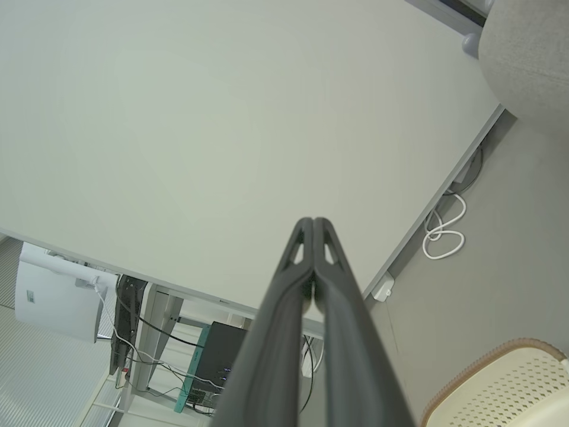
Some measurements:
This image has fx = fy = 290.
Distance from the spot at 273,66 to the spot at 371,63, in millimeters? approximately 213 millimeters
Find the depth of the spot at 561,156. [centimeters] approximately 52.0 centimeters
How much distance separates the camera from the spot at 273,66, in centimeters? approximately 63.5 centimeters
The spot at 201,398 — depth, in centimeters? approximately 171.3 centimeters
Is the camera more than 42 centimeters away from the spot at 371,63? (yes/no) yes
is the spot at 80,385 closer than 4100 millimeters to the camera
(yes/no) yes
